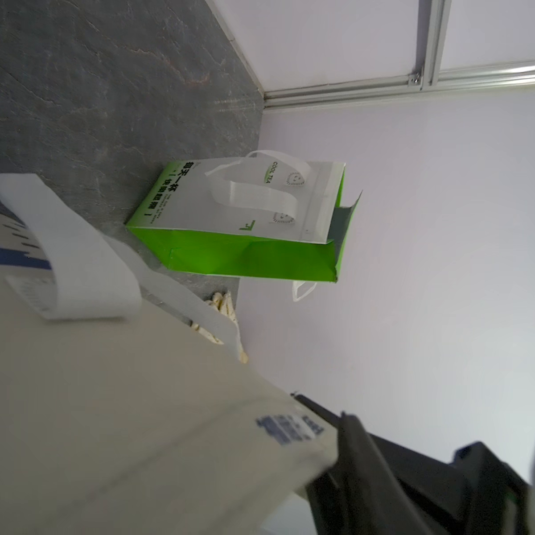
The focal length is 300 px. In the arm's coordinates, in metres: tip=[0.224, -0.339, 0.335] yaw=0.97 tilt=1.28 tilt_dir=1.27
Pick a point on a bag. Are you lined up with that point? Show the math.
Bag: at (247, 216)
Spot straight below the gripper: (288, 433)
Offset right in the image ≈ 0.233 m (measured parallel to the ground, though from here the point appears left of the landing spot)
Offset up in the image ≈ 0.056 m
Image right, in the arm's axes = (cos(yaw), sin(yaw)) = (cos(0.97), sin(0.97)) = (0.565, 0.825)
Image up, in the arm's axes = (-sin(yaw), cos(yaw)) = (-0.825, 0.565)
Move = offset right · image right + offset up · image up = 0.233 · (0.565, 0.825) + 0.056 · (-0.825, 0.565) = (0.085, 0.224) m
Goal = tip + move = (0.224, -0.339) + (0.085, 0.224) = (0.309, -0.115) m
Distance to move = √(0.085² + 0.224²) = 0.240 m
Lined up (within 0.02 m)? 0.240 ≥ 0.02, so no
